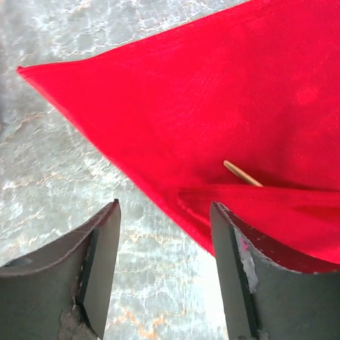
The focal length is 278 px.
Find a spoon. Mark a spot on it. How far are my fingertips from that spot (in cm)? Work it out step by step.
Where the fingertips would meet: at (165, 209), depth: about 14.9 cm
Spoon: at (241, 172), depth: about 18.8 cm
Forward = object depth - fingertip depth = 18.8 - 14.9 = 3.9 cm
Right of the fingertips: about 5.1 cm
Down from the fingertips: about -2.0 cm
Total distance = sqrt(forward^2 + right^2 + down^2) = sqrt(3.9^2 + 5.1^2 + (-2.0)^2) = 6.7 cm
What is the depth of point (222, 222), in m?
0.120
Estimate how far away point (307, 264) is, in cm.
6.8
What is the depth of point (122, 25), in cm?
22.1
